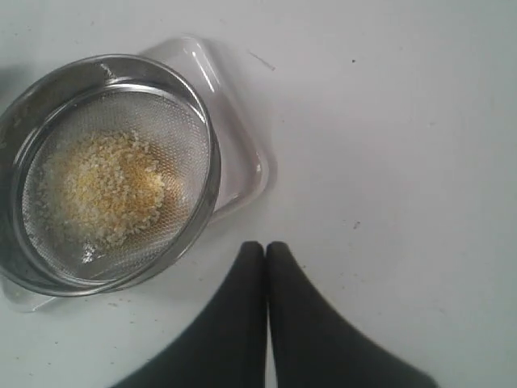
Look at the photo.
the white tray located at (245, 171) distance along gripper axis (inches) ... 9.7
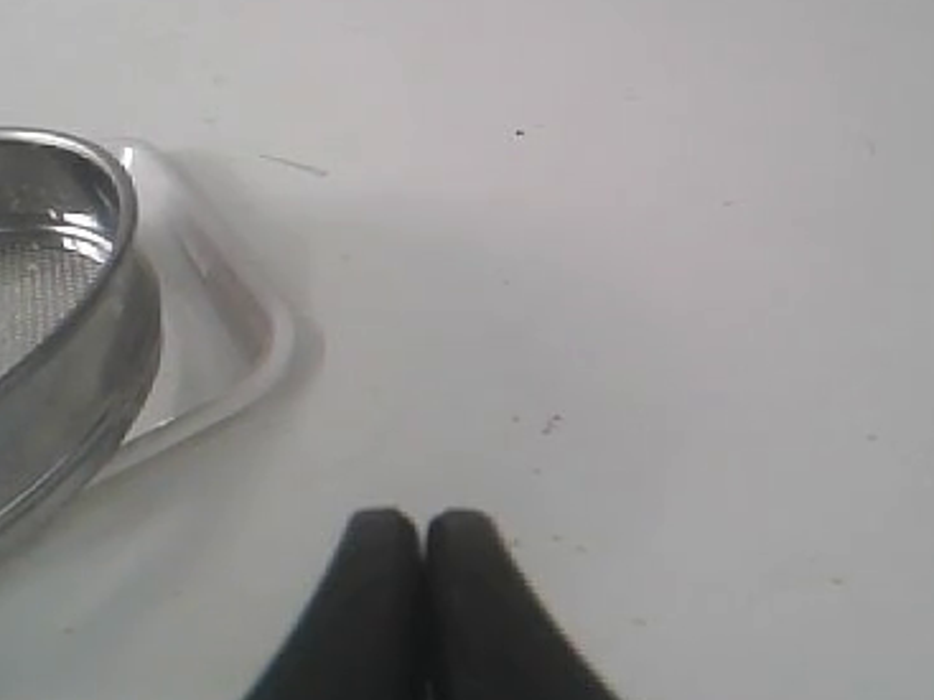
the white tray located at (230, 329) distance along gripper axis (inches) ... 10.9
